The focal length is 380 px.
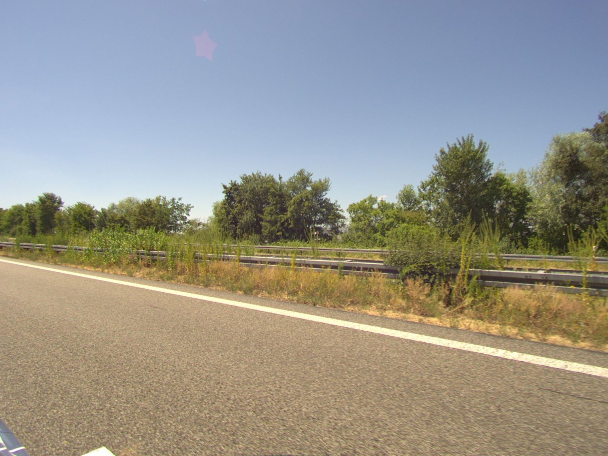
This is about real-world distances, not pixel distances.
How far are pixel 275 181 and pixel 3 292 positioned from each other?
3565cm

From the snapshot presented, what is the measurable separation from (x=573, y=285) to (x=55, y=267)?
695 inches

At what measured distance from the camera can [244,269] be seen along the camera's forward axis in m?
10.4

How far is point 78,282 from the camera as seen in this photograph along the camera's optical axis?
11.0m

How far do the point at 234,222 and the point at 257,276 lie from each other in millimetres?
36417

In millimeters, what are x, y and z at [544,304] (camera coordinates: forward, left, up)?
(5775, -3545, -1105)

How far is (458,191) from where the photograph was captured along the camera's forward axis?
2832cm

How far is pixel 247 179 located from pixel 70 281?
34.1 m

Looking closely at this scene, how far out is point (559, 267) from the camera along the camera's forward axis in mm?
6822

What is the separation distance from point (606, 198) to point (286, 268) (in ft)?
74.9

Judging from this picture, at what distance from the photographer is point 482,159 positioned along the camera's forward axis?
27.0 m

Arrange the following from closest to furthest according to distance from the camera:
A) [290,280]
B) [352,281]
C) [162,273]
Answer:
[352,281]
[290,280]
[162,273]

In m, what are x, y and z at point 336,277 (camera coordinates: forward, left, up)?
(8.53, -0.73, -1.08)

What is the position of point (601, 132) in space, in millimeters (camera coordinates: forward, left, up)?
(22974, -17361, 5459)

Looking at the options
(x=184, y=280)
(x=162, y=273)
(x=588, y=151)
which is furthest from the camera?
(x=588, y=151)

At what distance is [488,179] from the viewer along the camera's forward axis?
97.3ft

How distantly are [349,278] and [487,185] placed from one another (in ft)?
75.1

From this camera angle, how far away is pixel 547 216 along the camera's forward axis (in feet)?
82.2

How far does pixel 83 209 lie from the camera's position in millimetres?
75276

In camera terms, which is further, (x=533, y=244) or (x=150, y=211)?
(x=150, y=211)

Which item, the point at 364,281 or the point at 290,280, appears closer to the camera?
the point at 364,281

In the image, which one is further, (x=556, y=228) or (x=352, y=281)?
(x=556, y=228)

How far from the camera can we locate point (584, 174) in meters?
24.2
